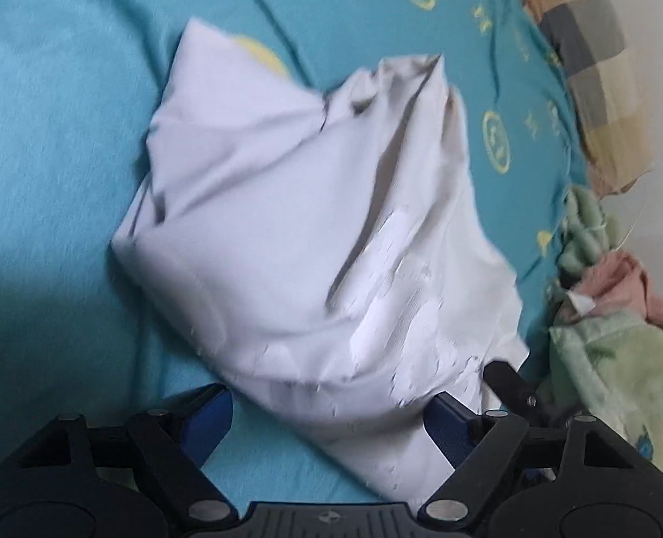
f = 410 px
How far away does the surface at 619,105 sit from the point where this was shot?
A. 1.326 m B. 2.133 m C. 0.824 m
C
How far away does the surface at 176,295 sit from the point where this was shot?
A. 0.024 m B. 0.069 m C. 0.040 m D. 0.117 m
D
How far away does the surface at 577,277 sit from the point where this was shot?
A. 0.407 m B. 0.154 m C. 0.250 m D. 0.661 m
D
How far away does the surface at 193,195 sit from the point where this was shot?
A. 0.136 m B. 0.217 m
A
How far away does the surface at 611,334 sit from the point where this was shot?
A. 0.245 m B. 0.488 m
B
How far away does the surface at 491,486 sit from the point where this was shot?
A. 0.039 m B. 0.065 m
B
